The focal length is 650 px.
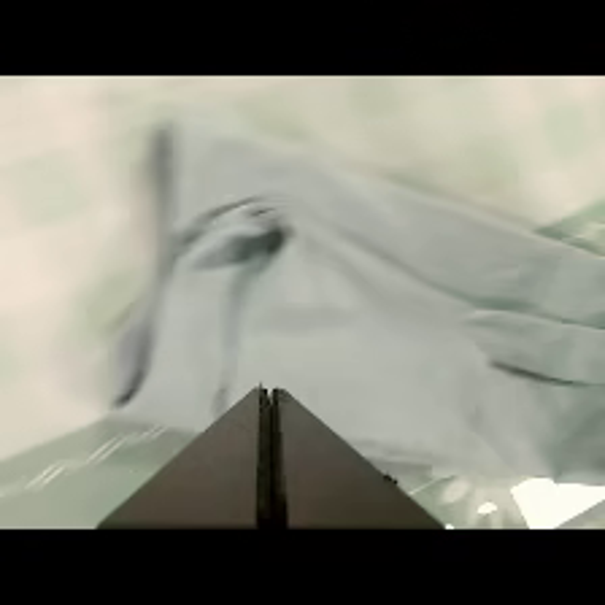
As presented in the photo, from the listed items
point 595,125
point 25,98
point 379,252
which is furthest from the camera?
point 595,125

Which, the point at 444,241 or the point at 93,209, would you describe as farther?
the point at 444,241

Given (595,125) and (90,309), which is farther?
(595,125)

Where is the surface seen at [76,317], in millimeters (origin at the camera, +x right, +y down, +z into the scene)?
(-117, 3, 370)

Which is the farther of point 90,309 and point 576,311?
point 576,311

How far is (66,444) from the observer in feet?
1.211

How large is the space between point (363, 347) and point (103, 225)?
0.186m

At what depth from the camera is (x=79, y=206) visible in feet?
1.211

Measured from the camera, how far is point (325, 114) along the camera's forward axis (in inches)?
16.81

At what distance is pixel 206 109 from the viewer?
0.396 m

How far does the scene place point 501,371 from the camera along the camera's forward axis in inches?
19.00

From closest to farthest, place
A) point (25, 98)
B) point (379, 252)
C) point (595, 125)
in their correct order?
1. point (25, 98)
2. point (379, 252)
3. point (595, 125)

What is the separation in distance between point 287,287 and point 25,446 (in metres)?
0.182

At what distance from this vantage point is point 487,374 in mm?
478

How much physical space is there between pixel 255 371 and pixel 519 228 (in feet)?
0.764

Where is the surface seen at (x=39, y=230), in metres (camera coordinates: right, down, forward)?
(-0.135, -0.046, 0.361)

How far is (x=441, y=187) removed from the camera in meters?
0.463

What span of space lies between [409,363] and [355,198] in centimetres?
12.0

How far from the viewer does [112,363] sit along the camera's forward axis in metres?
0.378

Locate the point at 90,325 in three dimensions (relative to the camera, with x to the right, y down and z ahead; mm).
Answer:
(-110, 7, 373)

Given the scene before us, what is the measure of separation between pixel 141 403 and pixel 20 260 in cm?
10.6

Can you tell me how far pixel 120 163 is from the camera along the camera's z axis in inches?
14.86

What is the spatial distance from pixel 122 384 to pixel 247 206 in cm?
13.3
